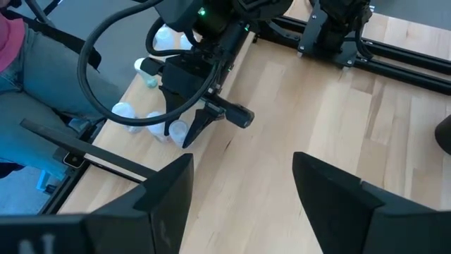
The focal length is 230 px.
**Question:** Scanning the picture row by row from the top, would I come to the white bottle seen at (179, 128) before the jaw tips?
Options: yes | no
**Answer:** yes

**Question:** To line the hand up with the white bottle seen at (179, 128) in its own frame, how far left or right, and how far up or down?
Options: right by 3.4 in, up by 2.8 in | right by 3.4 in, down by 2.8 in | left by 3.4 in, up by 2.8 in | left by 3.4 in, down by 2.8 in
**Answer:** left by 3.4 in, down by 2.8 in

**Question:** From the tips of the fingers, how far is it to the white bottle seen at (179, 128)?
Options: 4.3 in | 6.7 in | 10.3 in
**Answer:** 10.3 in

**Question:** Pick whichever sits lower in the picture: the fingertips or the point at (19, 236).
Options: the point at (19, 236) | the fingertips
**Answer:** the point at (19, 236)

